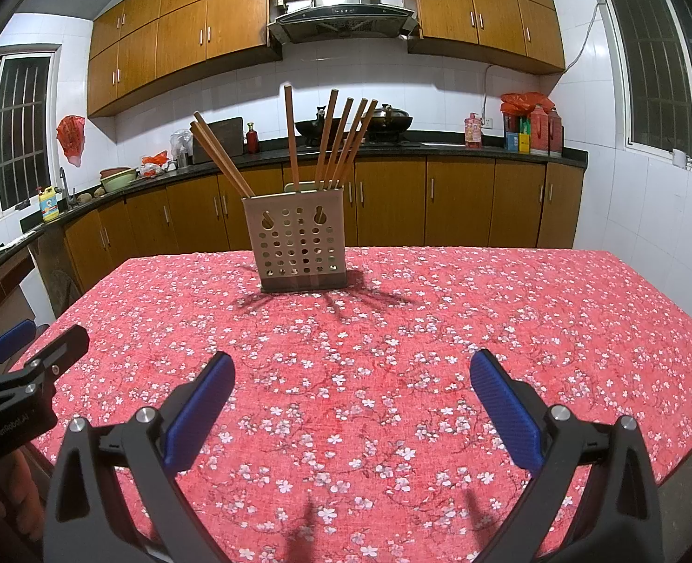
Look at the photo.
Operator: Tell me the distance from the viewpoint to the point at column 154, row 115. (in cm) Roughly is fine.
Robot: 166 cm.
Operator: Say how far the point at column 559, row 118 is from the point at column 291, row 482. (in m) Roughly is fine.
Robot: The distance is about 2.32 m.
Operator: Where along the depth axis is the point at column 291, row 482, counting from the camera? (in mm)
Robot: The point at column 291, row 482 sits about 169 mm away.
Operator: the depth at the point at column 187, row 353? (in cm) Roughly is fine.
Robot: Roughly 29 cm from the viewpoint.
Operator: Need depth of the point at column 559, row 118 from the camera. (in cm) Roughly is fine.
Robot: It's 134 cm away.
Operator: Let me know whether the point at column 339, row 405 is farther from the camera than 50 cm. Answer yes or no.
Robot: no
